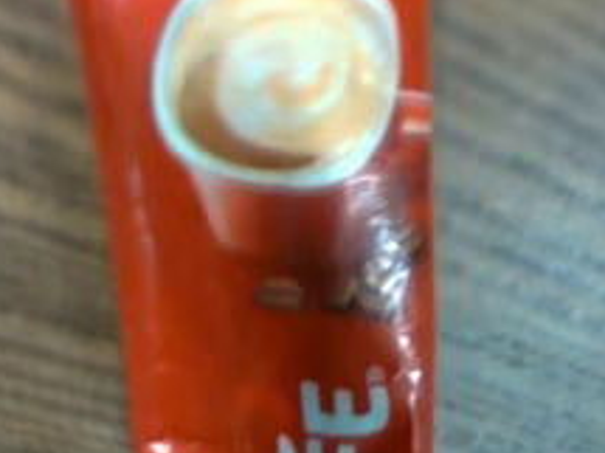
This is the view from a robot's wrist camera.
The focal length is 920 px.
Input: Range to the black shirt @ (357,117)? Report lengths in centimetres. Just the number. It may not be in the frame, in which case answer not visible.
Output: not visible
